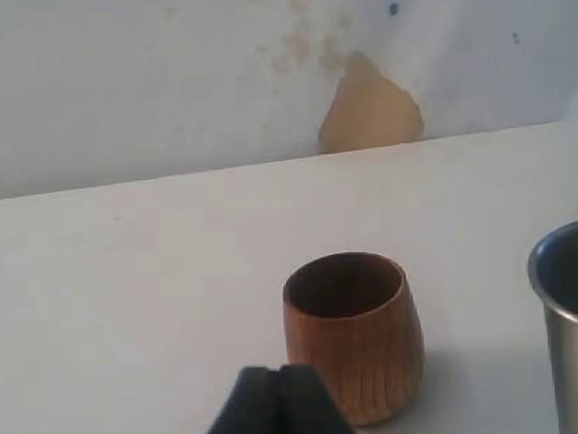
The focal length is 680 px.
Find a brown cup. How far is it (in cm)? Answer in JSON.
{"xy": [352, 325], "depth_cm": 32.0}
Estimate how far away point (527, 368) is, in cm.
37.2
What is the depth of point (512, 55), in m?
0.658
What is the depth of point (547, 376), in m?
0.364
